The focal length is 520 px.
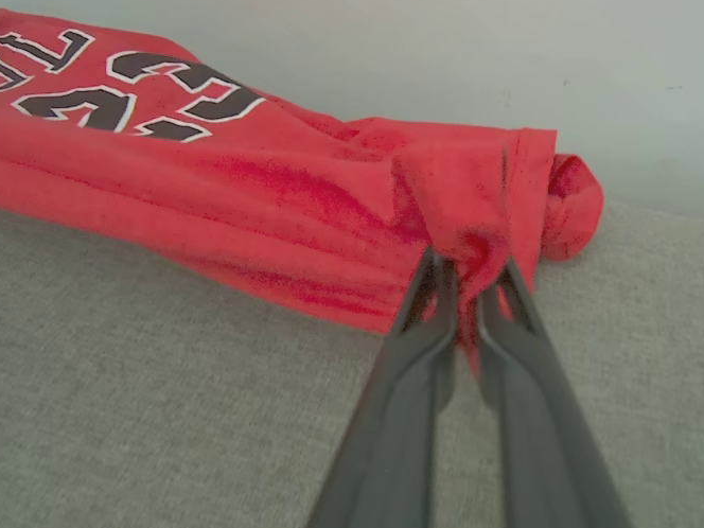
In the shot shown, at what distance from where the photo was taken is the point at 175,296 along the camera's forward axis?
225mm

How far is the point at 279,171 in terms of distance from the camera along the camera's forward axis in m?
0.175

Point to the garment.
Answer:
[134,135]

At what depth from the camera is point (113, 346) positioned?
0.698ft

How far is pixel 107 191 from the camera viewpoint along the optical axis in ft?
0.659

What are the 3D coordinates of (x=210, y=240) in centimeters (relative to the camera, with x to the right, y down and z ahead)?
(-4.4, -0.8, 18.1)

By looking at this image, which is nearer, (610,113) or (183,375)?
(183,375)

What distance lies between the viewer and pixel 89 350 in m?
0.213

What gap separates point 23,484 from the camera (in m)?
0.185

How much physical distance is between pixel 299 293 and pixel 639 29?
0.267m

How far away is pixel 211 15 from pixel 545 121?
10.17 inches

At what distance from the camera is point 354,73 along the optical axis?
0.390 meters

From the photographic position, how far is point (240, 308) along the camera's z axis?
218mm

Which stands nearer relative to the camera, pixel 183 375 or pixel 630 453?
pixel 630 453

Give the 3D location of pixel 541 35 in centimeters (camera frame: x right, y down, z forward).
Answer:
(12.0, -14.8, 31.1)

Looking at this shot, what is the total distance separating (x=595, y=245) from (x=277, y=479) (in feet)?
0.531

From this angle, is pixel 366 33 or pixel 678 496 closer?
pixel 678 496

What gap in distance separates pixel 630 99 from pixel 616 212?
0.434 feet
